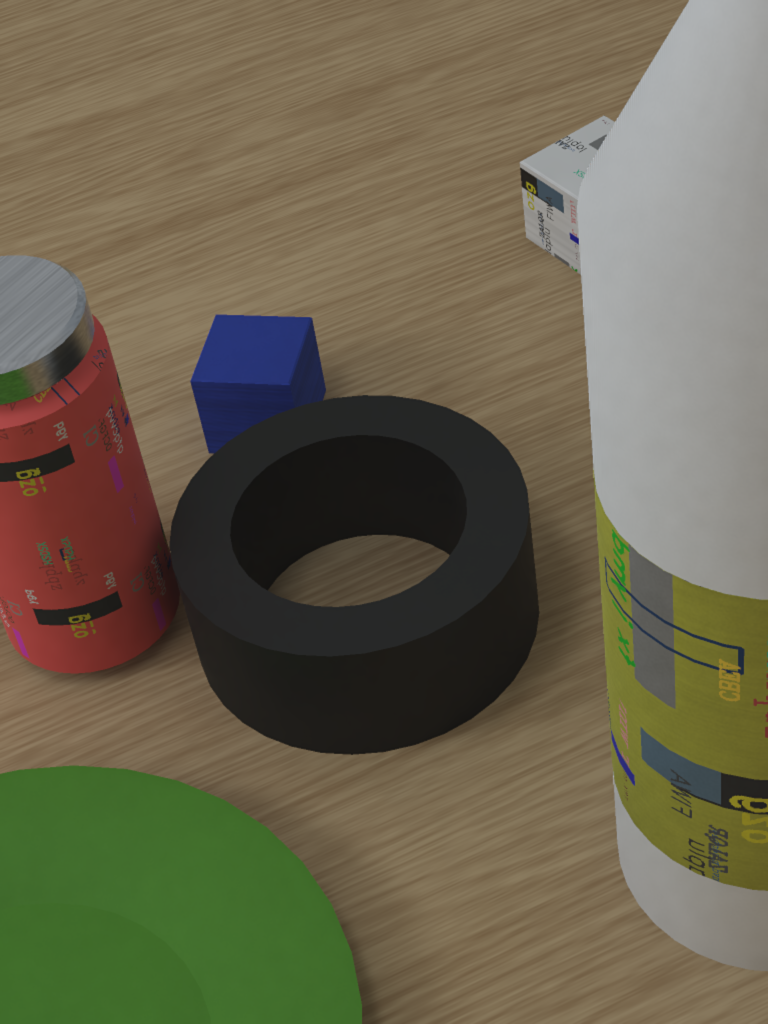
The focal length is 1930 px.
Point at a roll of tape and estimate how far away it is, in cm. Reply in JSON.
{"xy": [375, 649], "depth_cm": 57.3}
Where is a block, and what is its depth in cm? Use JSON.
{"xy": [254, 373], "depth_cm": 68.6}
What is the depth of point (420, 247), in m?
0.785
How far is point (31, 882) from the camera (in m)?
0.580
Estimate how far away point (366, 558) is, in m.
0.667
